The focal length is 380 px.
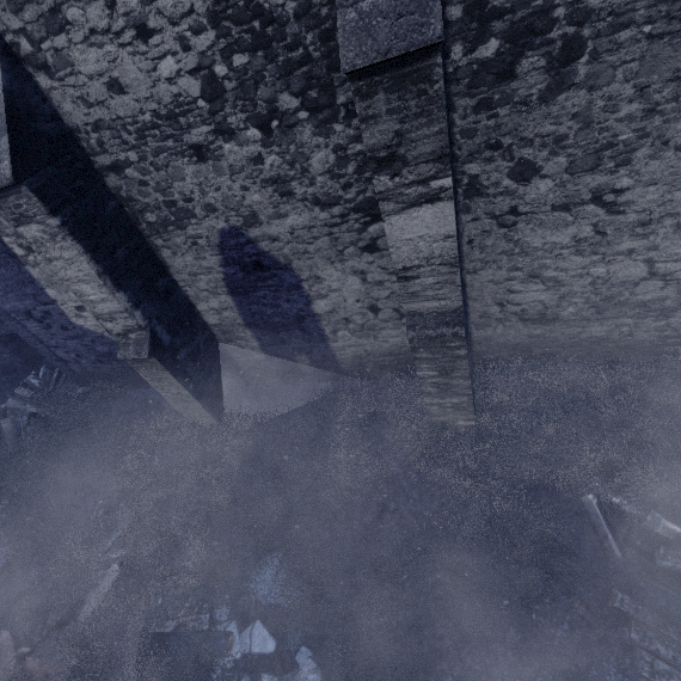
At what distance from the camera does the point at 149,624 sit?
15.8ft

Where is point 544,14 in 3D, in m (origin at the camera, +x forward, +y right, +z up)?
(3.04, 1.64, 2.62)

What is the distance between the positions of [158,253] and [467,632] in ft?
20.2

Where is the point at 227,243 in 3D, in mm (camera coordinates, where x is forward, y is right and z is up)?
(5285, -1571, 1358)

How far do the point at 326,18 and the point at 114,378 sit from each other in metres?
8.18

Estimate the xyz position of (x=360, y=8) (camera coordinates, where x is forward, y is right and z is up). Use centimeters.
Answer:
(251, 13, 221)

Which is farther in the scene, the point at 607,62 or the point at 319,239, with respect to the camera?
the point at 319,239

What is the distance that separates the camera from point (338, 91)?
369 centimetres

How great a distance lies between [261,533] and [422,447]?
2.51m

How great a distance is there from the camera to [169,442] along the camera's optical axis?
6.85m

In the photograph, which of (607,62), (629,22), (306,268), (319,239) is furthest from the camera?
(306,268)

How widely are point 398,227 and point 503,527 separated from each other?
11.5ft

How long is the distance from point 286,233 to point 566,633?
5.36 m

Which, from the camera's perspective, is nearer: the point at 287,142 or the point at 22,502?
the point at 287,142

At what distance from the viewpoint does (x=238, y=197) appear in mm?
4740

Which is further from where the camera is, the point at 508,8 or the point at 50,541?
the point at 50,541

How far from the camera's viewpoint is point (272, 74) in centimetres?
369

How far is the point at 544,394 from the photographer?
209 inches

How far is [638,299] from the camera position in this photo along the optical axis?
4732 mm

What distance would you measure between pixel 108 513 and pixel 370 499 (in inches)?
180

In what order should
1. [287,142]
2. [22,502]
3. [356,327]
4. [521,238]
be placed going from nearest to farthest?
[287,142]
[521,238]
[356,327]
[22,502]

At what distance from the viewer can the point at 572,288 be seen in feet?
15.7

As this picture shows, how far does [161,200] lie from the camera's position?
4.97 m
